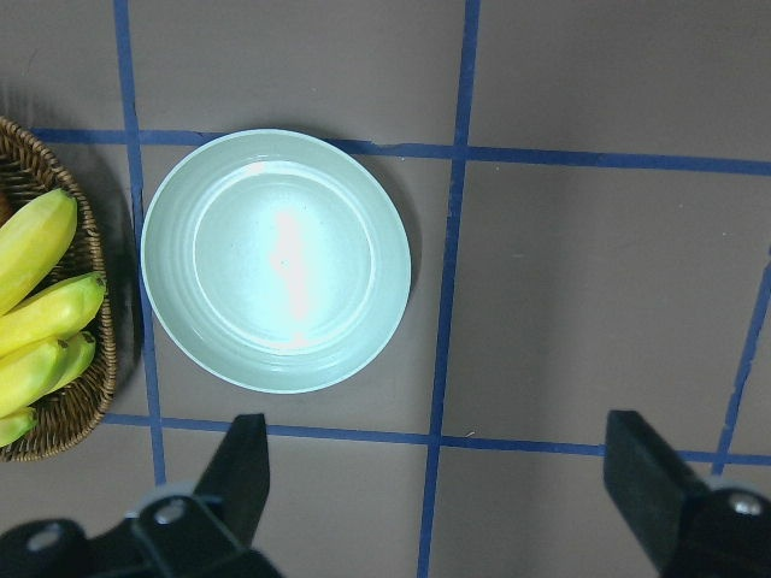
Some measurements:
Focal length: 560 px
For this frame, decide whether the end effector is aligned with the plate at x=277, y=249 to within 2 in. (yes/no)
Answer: No
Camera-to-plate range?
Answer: Judging by eye, the plate is 16.6 in from the camera.
